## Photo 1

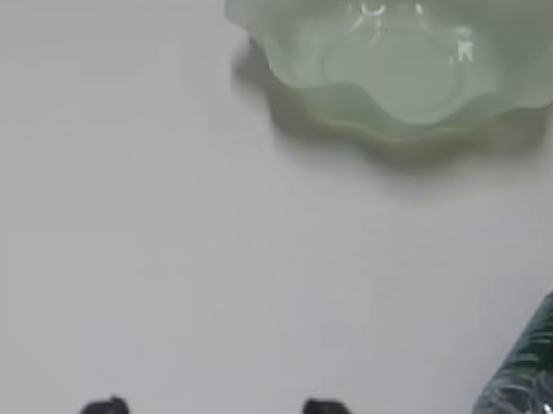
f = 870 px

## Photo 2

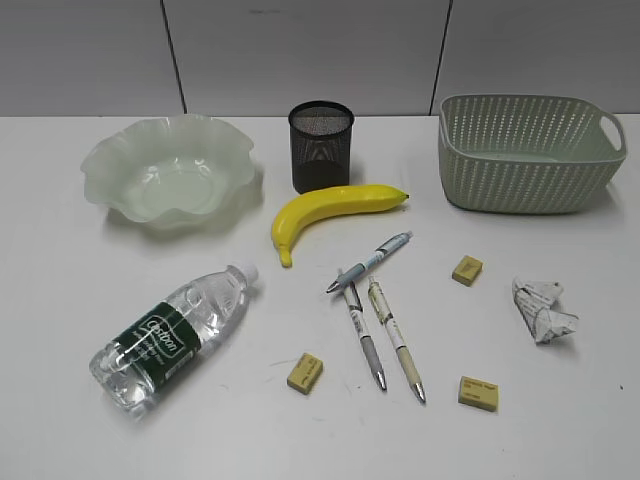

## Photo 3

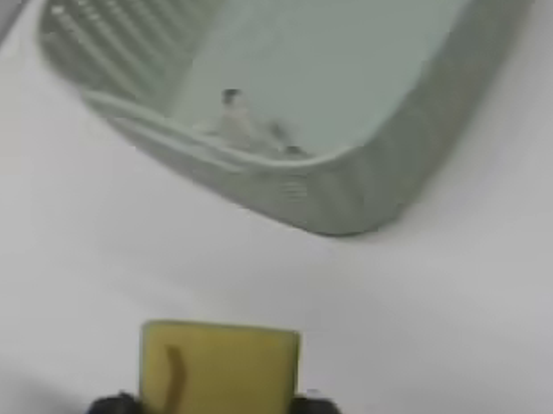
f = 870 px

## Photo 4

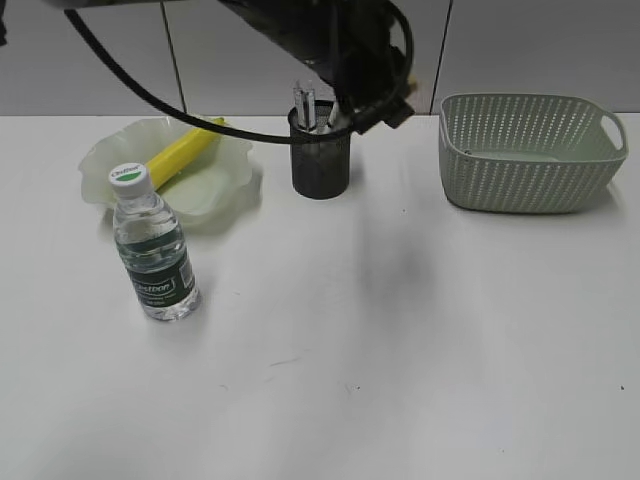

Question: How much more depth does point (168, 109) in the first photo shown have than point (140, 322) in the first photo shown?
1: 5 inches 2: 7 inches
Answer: 1: 5 inches

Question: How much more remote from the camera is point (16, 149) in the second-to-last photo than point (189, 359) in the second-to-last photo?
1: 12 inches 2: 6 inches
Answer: 1: 12 inches

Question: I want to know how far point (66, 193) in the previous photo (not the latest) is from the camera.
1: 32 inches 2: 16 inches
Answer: 2: 16 inches

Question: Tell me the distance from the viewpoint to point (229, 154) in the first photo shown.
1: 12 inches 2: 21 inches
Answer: 2: 21 inches

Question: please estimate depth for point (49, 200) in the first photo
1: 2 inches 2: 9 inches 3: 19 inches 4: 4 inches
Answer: 3: 19 inches

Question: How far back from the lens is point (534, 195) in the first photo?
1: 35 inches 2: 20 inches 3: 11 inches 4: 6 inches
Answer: 2: 20 inches

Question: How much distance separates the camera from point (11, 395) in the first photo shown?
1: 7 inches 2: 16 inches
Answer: 2: 16 inches

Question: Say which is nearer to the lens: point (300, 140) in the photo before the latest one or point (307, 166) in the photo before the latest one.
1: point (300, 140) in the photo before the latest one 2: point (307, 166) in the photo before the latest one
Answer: 2: point (307, 166) in the photo before the latest one

